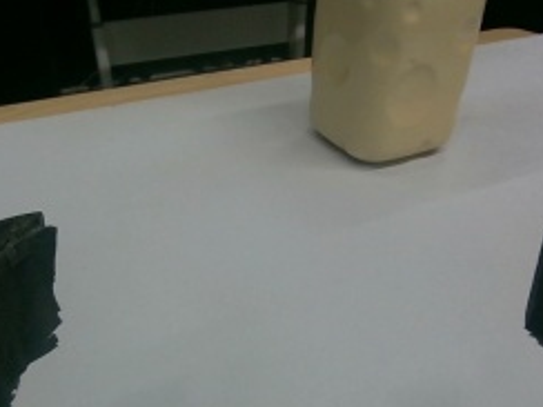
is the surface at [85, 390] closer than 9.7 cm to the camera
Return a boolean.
False
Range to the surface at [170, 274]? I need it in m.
Around 0.235 m
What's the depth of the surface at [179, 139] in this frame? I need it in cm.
Around 36.1 cm
